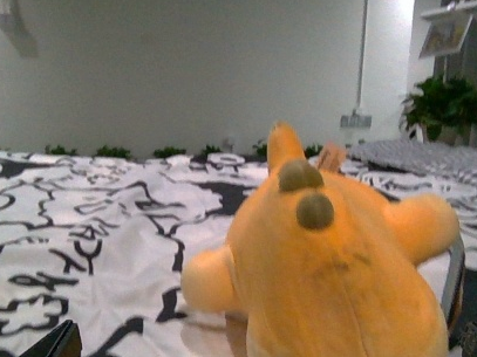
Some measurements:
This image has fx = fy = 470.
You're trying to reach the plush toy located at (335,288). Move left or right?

Right, I think.

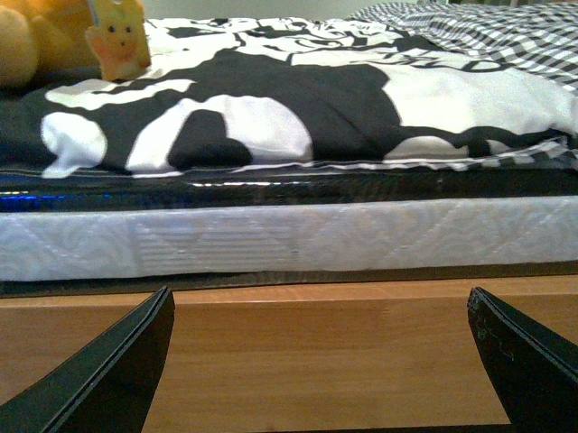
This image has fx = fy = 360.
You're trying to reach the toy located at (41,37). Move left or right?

Left, I think.

